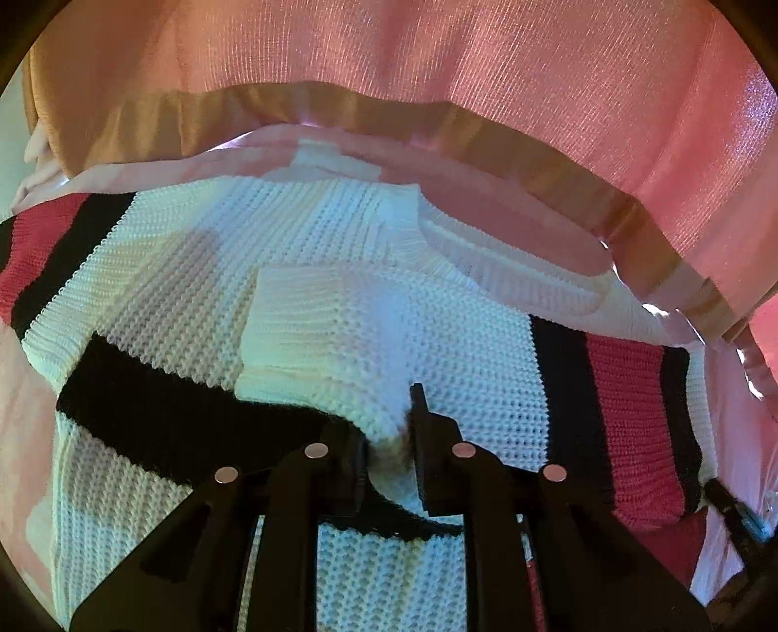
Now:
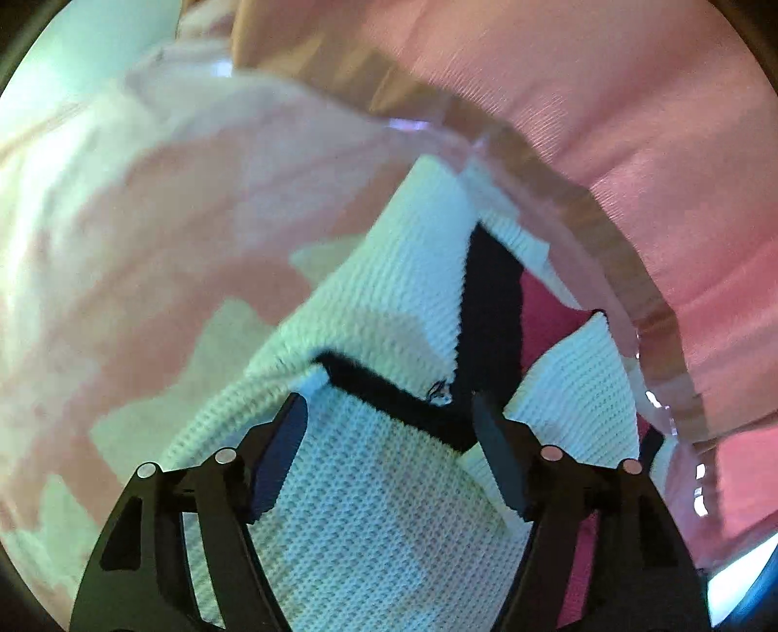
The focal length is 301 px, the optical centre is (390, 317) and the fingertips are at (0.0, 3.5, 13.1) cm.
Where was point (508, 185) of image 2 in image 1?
[355, 148]
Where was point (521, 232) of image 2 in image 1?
[370, 189]
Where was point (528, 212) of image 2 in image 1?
[393, 165]
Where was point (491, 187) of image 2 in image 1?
[340, 159]
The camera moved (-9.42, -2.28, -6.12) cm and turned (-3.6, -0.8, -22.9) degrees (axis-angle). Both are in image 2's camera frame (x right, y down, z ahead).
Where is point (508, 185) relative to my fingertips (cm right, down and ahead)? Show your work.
Match in image 1: (355, 148)
Lens distortion: too large to triangulate
Depth by eye ≈ 28.6 cm
Right of the camera ≈ 12.8 cm
Down from the camera ≈ -14.3 cm
From the fingertips = (right, down, depth) - fingertips = (12.8, -14.3, 28.6) - (0.0, 3.5, 13.1) = (12.8, -17.8, 15.5) cm
Would the fingertips close on that exact spot? no
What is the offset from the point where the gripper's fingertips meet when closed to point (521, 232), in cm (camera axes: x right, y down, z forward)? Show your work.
Match in image 1: (370, 189)
Lens distortion: too large to triangulate
Depth by eye ≈ 25.1 cm
Right of the camera ≈ 12.0 cm
Down from the camera ≈ -7.8 cm
From the fingertips = (right, down, depth) - fingertips = (12.0, -7.8, 25.1) - (0.0, 3.5, 13.1) = (12.0, -11.3, 12.0) cm
Would the fingertips close on that exact spot? no
